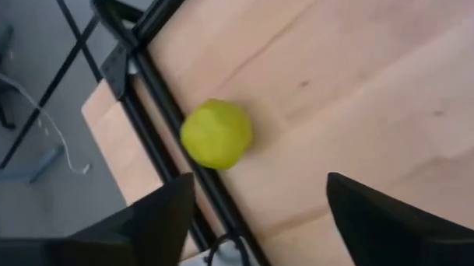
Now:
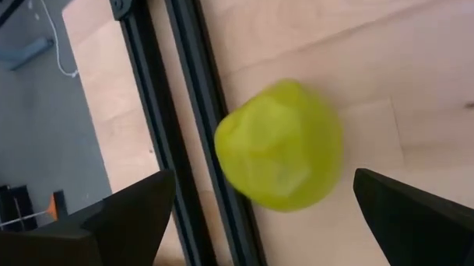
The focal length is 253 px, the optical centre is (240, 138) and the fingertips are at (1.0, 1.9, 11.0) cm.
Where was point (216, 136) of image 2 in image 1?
[181, 135]
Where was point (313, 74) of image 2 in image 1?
[230, 94]
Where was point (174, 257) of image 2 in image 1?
[192, 250]
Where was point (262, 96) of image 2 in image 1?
[197, 109]
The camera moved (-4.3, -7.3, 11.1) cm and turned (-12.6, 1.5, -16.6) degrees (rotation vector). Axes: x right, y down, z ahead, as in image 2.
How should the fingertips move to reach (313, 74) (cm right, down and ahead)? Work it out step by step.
In image 1: (230, 94)
Lens distortion: small
Without the rotation = (230, 94) rotated by (12.6, -1.5, 16.6) degrees = (245, 32)
Disparity in x = 245 - 313 = -68 px
Pixels from centre = 245 - 240 = 5 px
Depth = (focal length · move right - pixels from centre · move ahead) / disparity = (253 · (-4.3) - 5 · 11.1) / (-68) = (-1087.9 - 55.5) / (-68) = -1143.4 / (-68) = 16.8 cm
Right of the camera = (x - centre x) · depth / focal length = (313 - 240) · 16.8 / 253 = 4.8 cm
Down from the camera = (y - centre y) · depth / focal length = (74 - 138) · 16.8 / 253 = -4.2 cm
Offset = (right, down, depth) - fingertips = (4.8, -4.2, 16.8) - (1.0, 1.9, 11.0) = (3.8, -6.1, 5.8) cm
Between the fingers? no
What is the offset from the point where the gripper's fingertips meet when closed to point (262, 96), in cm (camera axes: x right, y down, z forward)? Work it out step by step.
In image 1: (197, 109)
Lens distortion: small
Without the rotation = (197, 109) rotated by (12.6, -1.5, 16.6) degrees = (207, 38)
Disparity in y = 38 - 96 = -58 px
Pixels from centre = 38 - 138 = -100 px
Depth = (focal length · move down - pixels from centre · move ahead) / disparity = (253 · (-7.3) - (-100) · 11.1) / (-58) = (-1846.9 - (-1110)) / (-58) = -736.9 / (-58) = 12.7 cm
Right of the camera = (x - centre x) · depth / focal length = (262 - 240) · 12.7 / 253 = 1.1 cm
Down from the camera = (y - centre y) · depth / focal length = (96 - 138) · 12.7 / 253 = -2.1 cm
Offset = (right, down, depth) - fingertips = (1.1, -2.1, 12.7) - (1.0, 1.9, 11.0) = (0.1, -4.0, 1.7) cm
Between the fingers? no
